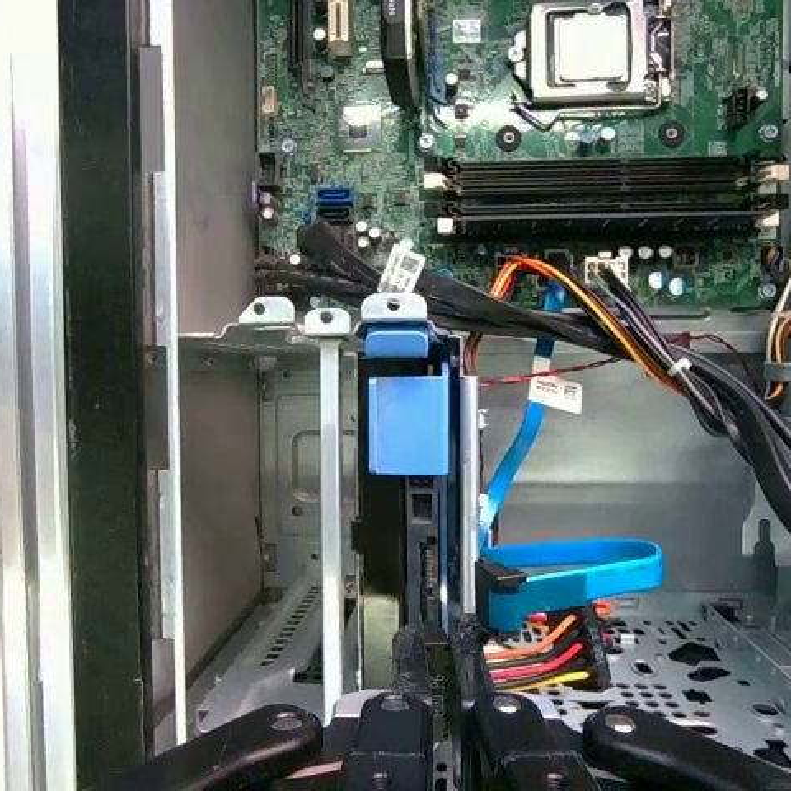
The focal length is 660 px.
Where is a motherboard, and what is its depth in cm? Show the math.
Position in the image: (584, 135)
Edges: (259, 154), (780, 154)
Apparent size = 780 - 259 = 521 px
Actual size ~ 24.0 cm
Depth = focal length * actual size / apparent size = 660 * 24.0 / 521 = 30.4 cm
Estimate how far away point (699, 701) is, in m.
0.236
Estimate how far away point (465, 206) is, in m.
0.299
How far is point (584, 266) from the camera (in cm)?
28.4
